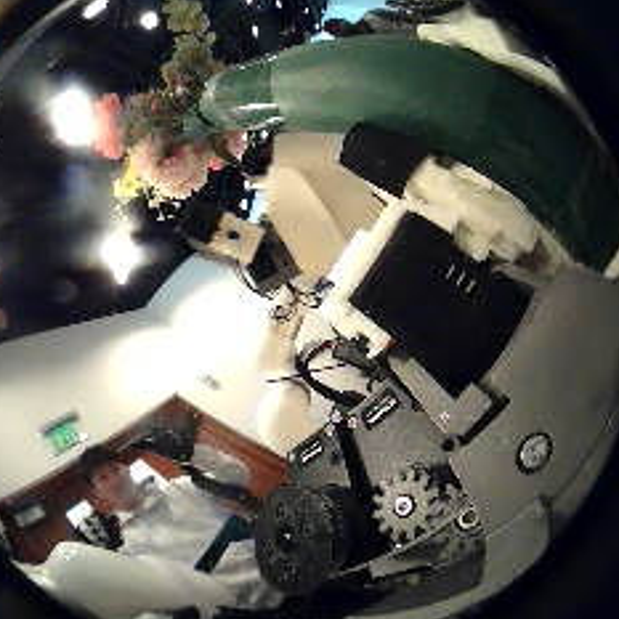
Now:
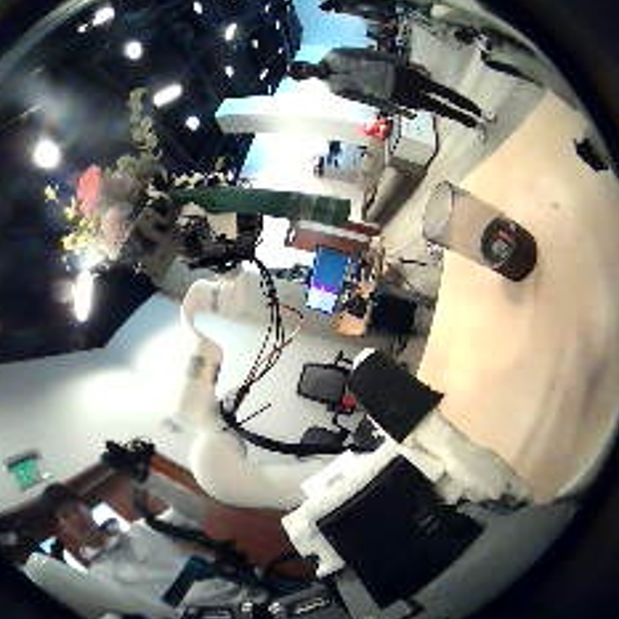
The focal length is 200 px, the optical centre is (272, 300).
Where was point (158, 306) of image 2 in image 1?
[200, 265]
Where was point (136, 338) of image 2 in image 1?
[178, 296]
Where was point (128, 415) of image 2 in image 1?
[170, 369]
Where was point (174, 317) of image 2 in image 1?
[214, 275]
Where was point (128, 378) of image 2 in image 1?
[171, 334]
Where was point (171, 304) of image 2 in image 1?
[211, 262]
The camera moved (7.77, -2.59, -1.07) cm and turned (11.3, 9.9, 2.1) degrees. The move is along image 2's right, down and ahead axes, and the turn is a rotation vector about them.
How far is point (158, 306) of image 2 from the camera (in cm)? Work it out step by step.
Match in image 1: (200, 265)
Lens distortion: too large to triangulate
Depth by eye ≈ 278.6 cm
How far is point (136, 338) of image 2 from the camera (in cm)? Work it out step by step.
Match in image 1: (178, 296)
Lens distortion: too large to triangulate
Depth by eye ≈ 224.1 cm
